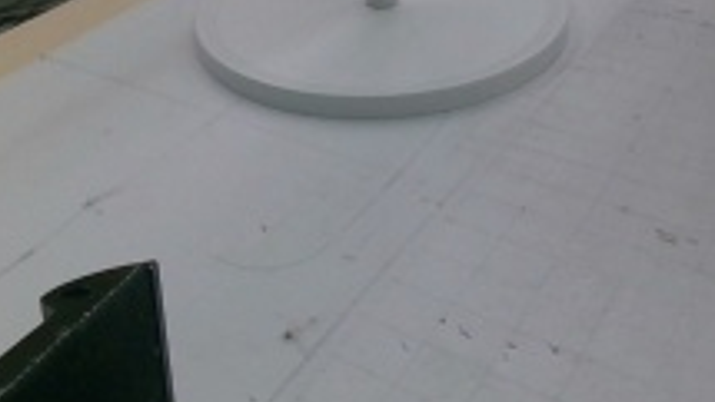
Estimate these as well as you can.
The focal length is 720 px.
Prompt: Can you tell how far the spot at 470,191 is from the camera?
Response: I'd estimate 30.4 cm.

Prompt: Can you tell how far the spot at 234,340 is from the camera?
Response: I'd estimate 24.9 cm.

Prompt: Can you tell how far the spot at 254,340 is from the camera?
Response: I'd estimate 24.8 cm.

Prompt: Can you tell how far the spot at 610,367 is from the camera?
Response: I'd estimate 22.7 cm.

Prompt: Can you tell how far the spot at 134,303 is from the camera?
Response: I'd estimate 9.1 cm.

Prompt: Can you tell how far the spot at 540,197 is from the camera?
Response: I'd estimate 29.7 cm.

